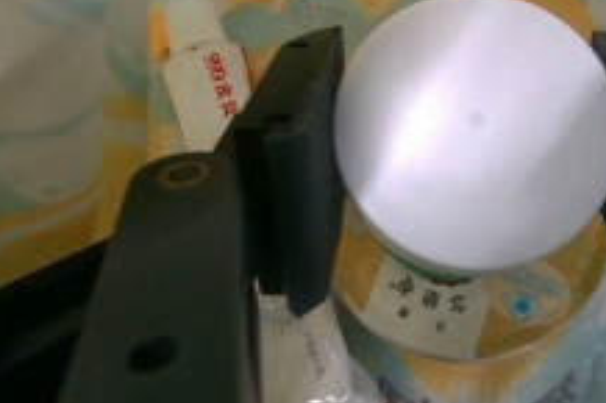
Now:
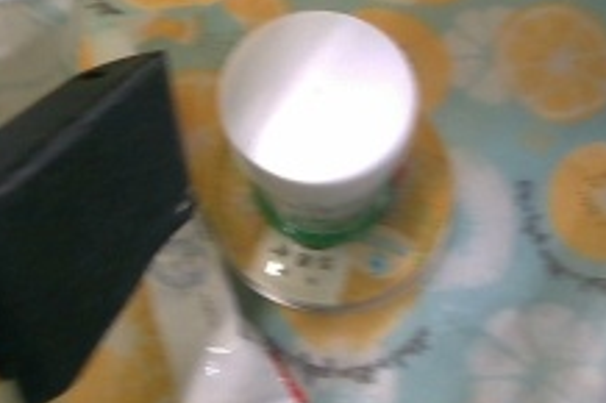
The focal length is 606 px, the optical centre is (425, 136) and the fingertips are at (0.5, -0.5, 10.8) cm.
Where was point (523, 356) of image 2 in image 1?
out of view
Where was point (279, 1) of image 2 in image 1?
out of view
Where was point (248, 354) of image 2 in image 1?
out of view
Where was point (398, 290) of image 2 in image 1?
[545, 333]
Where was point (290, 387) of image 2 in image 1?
out of view
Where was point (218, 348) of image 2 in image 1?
[324, 401]
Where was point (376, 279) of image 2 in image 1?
[522, 326]
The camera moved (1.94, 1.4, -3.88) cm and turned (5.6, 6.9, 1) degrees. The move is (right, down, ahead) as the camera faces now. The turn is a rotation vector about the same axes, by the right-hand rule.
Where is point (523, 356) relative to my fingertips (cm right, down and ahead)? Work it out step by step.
In image 1: out of view, so can't triangulate
Depth ≈ 18.1 cm
Right of the camera = (x - centre x) * depth / focal length = (523 - 425) * 18.1 / 606 = 2.9 cm
Down from the camera = (y - centre y) * depth / focal length = (356 - 136) * 18.1 / 606 = 6.6 cm
From the fingertips = (right, down, depth) - fingertips = (2.9, 6.6, 18.1) - (0.5, -0.5, 10.8) = (2.4, 7.1, 7.3) cm
Between the fingers? no
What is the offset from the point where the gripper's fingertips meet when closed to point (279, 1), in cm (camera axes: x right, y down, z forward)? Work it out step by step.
In image 1: out of view, so can't triangulate
Depth ≈ 22.5 cm
Right of the camera = (x - centre x) * depth / focal length = (279 - 425) * 22.5 / 606 = -5.4 cm
Down from the camera = (y - centre y) * depth / focal length = (1 - 136) * 22.5 / 606 = -5.0 cm
From the fingertips = (right, down, depth) - fingertips = (-5.4, -5.0, 22.5) - (0.5, -0.5, 10.8) = (-5.9, -4.5, 11.7) cm
Between the fingers? no
